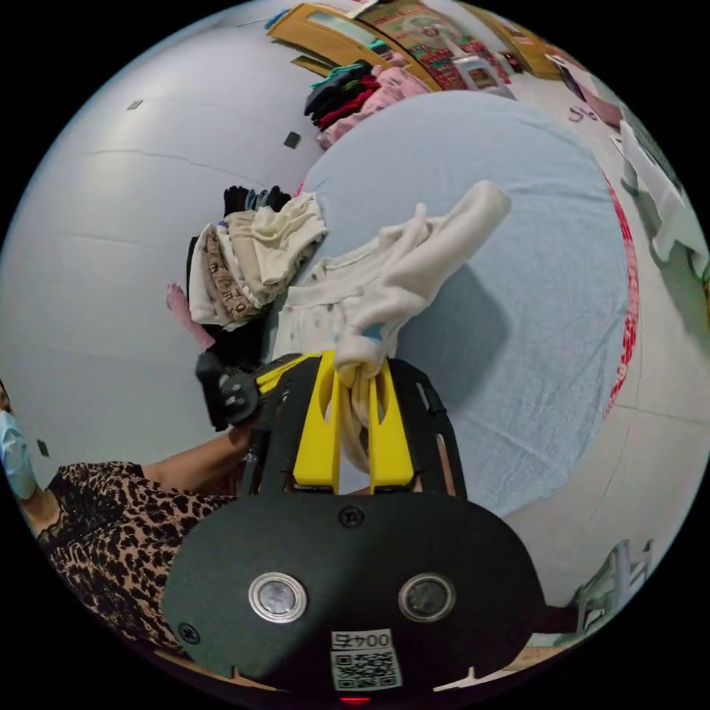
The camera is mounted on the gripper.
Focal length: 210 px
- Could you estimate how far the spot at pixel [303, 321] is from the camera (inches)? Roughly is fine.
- 18 in
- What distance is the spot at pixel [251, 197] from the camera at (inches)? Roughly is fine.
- 26 in
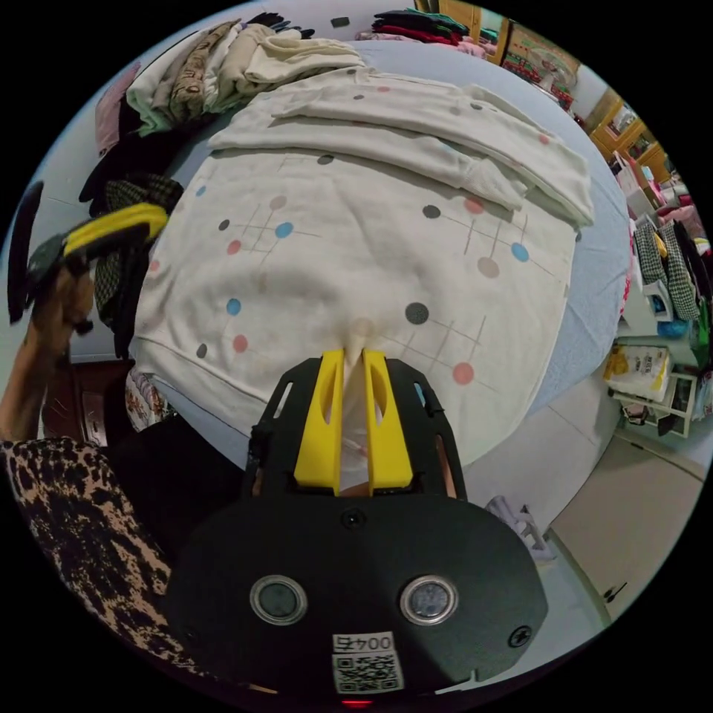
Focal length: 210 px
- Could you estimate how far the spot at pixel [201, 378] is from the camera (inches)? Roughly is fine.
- 8 in
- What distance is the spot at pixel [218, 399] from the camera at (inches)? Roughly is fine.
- 8 in
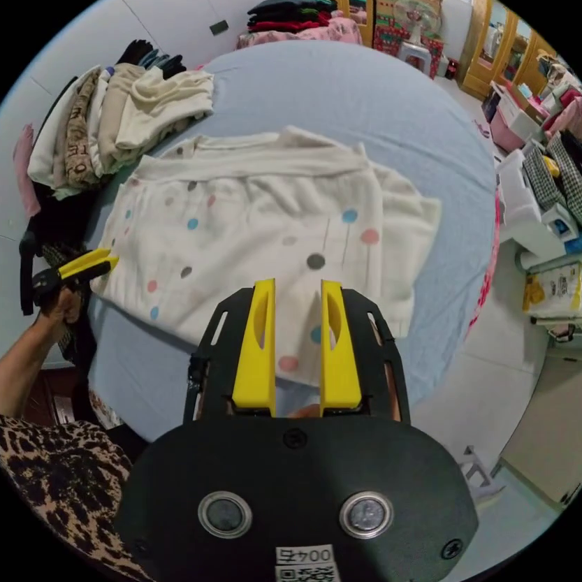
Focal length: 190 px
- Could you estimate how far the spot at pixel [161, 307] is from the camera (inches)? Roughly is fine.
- 9 in
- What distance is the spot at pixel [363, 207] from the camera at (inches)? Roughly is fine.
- 8 in
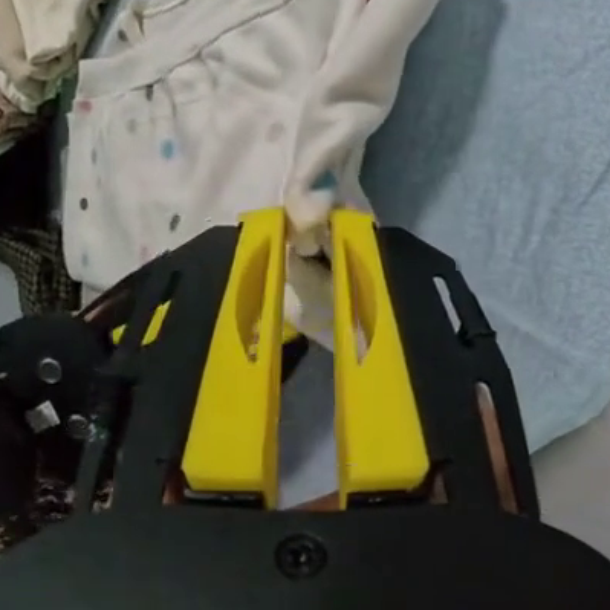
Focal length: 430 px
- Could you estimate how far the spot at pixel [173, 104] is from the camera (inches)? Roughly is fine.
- 14 in
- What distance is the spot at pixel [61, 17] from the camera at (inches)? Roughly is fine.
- 19 in
